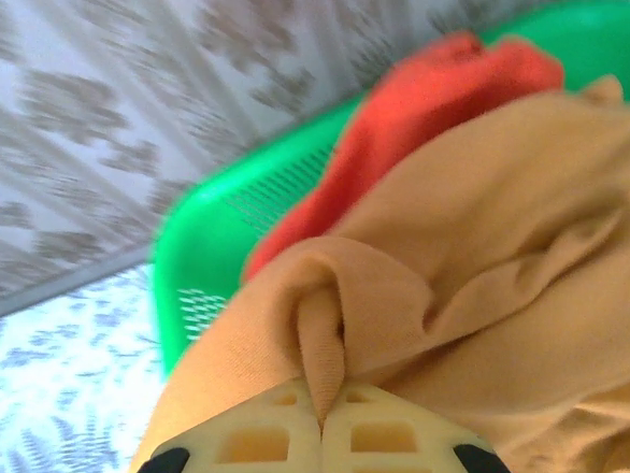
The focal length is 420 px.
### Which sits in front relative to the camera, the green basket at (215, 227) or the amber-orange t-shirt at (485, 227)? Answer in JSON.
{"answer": "amber-orange t-shirt"}

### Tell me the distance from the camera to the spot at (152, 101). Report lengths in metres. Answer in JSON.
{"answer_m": 0.311}

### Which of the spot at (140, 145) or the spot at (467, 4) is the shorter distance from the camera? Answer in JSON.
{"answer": "spot at (467, 4)"}

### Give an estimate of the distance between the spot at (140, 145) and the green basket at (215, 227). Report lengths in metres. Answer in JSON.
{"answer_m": 0.098}

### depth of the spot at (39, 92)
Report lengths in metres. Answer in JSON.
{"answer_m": 0.285}

